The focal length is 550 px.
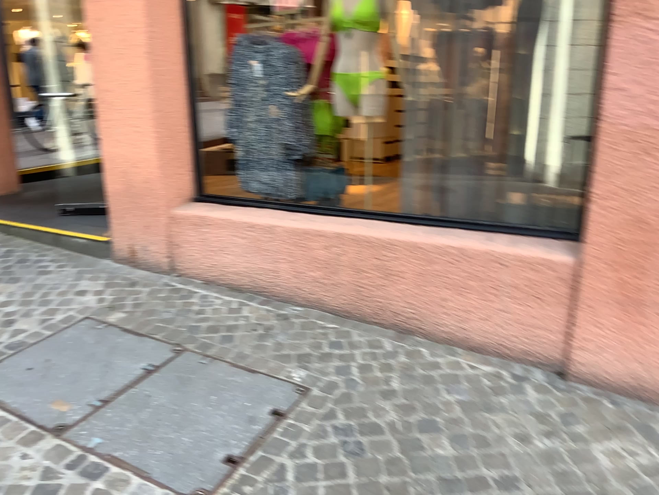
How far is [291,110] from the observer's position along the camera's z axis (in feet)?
11.8

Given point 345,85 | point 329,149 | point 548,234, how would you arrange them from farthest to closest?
point 329,149 → point 345,85 → point 548,234

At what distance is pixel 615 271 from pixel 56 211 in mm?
4141

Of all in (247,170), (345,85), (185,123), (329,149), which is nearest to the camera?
(345,85)

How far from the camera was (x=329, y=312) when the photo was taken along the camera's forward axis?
119 inches

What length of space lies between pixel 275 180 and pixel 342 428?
1.89 metres

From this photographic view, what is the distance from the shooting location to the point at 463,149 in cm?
288

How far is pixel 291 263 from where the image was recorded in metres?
3.09

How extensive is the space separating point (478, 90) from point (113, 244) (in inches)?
102

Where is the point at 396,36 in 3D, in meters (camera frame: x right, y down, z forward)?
(0.40, -1.16, 3.01)

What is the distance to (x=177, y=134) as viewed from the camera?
133 inches

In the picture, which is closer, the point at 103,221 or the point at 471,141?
the point at 471,141

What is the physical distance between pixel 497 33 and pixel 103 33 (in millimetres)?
2287

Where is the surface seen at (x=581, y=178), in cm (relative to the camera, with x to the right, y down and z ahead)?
(126, -34, 266)

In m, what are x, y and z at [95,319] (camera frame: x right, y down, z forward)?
(-1.23, 0.39, 2.94)

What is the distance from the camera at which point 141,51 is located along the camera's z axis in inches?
126

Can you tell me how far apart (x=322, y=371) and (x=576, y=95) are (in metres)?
1.78

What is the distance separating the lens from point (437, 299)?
2709 millimetres

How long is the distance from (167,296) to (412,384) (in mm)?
1587

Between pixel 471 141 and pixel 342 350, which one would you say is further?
pixel 471 141

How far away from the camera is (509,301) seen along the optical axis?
8.32 feet

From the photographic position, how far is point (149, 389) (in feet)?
7.75
